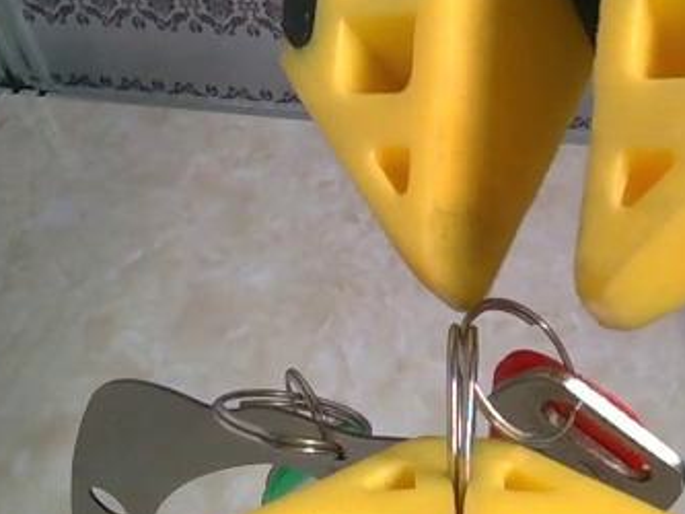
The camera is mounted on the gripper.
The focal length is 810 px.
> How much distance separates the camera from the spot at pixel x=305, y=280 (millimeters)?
Around 642 millimeters
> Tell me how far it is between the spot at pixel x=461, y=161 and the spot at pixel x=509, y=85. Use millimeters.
Around 16 millimeters
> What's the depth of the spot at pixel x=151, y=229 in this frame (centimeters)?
Around 69.7 centimeters
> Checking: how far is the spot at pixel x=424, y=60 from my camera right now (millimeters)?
Around 93 millimeters
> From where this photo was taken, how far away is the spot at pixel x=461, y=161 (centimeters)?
Around 9.4 centimeters
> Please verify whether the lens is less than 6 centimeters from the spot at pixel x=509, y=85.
No
